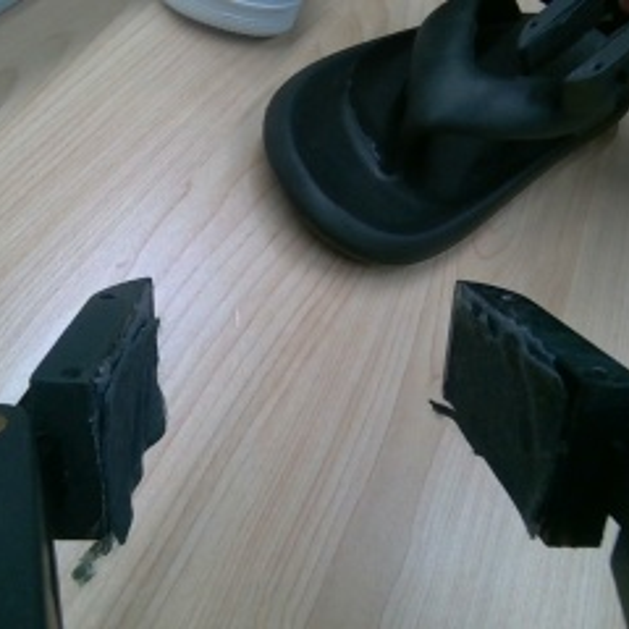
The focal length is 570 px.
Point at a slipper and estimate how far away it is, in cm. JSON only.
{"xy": [425, 121], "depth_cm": 24.2}
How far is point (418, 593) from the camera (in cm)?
18.6
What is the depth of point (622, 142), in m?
0.355
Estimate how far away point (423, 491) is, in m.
0.204
